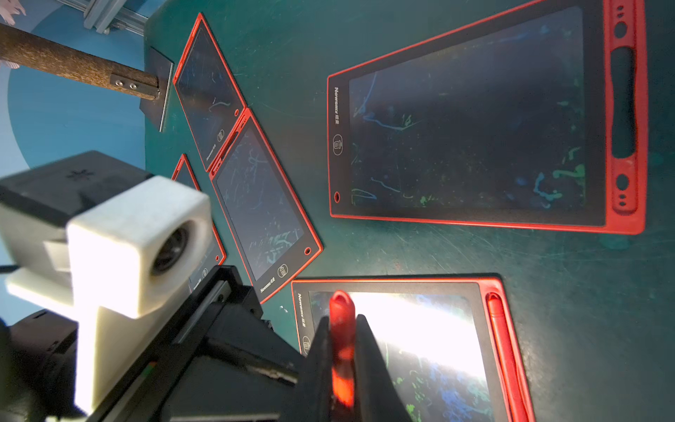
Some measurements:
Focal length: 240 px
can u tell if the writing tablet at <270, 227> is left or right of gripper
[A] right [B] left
[B]
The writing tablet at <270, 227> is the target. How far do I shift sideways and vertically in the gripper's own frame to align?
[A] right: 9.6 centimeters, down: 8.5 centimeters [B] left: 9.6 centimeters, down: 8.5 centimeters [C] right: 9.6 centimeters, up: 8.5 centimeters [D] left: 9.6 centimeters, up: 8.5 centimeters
[B]
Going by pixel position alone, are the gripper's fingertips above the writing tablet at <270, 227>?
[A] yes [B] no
[B]
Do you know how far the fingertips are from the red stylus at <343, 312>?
1.8 centimeters
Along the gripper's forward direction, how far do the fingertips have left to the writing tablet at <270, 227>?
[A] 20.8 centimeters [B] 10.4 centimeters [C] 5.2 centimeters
[A]
